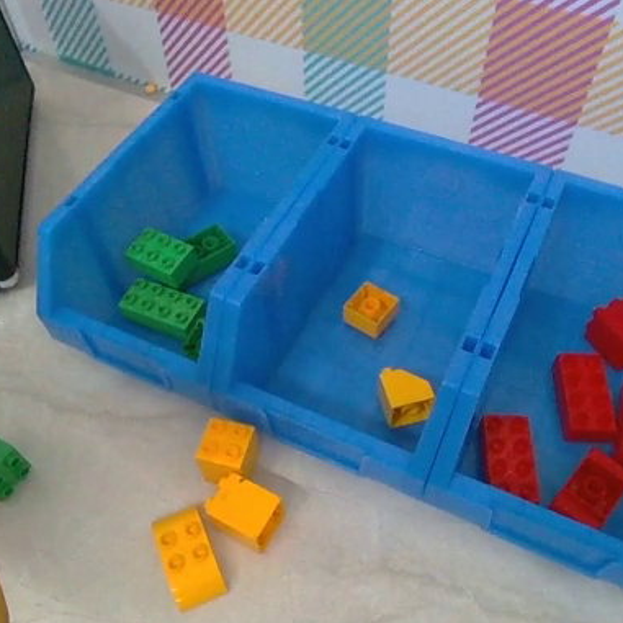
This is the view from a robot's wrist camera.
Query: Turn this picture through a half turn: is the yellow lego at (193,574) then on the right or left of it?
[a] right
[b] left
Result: a
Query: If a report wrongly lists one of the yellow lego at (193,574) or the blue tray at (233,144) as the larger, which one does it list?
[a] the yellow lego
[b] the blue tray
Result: a
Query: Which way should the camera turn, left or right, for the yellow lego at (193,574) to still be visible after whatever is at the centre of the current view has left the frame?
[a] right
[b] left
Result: b
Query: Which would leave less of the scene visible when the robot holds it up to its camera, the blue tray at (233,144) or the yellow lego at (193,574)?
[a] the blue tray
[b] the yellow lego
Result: a
